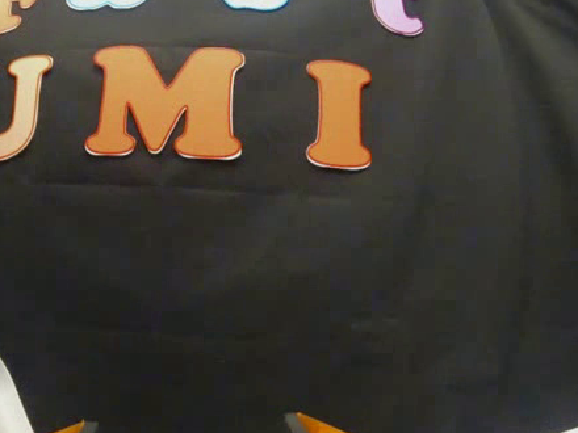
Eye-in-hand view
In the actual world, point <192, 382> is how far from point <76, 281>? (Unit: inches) 17.5 inches
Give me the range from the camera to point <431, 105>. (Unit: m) 1.161 meters
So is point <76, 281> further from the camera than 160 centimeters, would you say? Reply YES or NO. NO
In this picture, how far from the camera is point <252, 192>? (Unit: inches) 42.6 inches
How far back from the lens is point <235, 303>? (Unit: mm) 1071 millimeters
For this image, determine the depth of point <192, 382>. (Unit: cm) 105.1 centimeters
